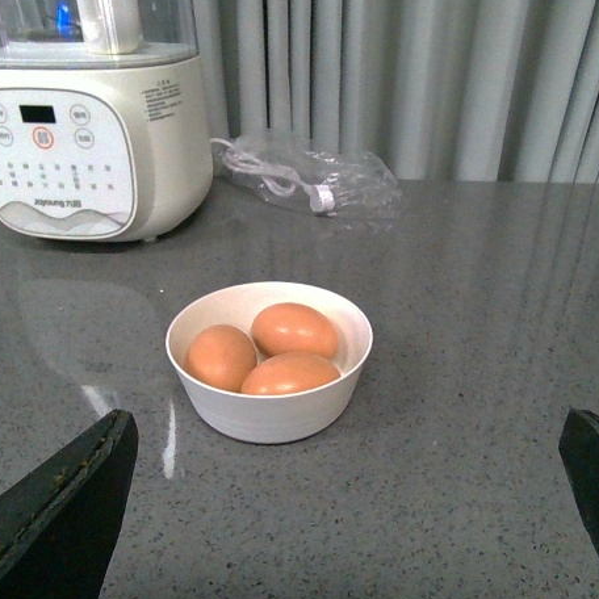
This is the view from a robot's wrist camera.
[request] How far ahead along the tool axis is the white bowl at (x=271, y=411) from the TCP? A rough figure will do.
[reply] 5 inches
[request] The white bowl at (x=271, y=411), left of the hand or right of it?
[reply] left
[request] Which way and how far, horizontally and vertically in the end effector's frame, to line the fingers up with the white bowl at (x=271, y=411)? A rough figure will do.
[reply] left by 1 inch, down by 4 inches
